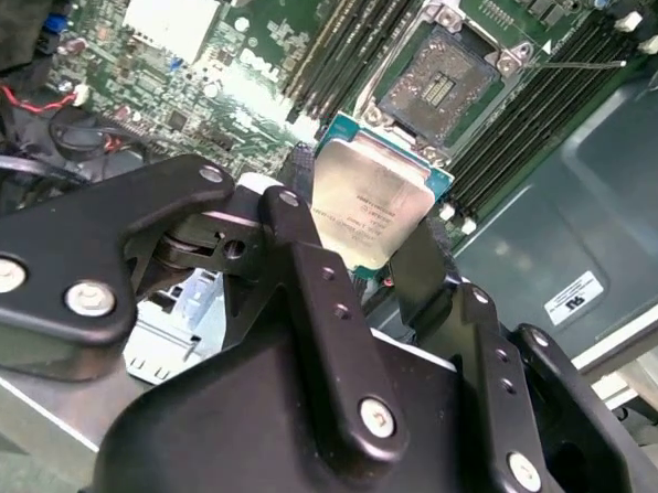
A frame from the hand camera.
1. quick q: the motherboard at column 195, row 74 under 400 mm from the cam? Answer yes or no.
yes
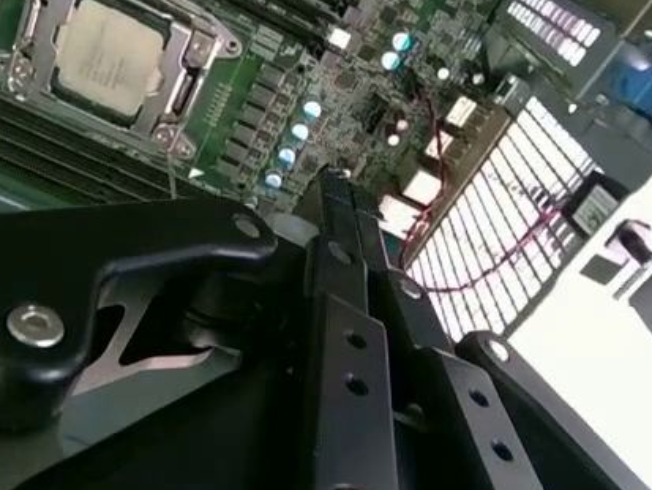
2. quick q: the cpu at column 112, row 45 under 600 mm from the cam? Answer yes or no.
yes
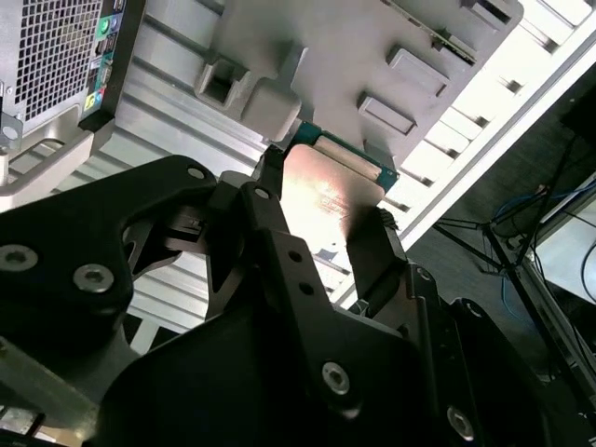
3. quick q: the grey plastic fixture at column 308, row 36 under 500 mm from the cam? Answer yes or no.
yes
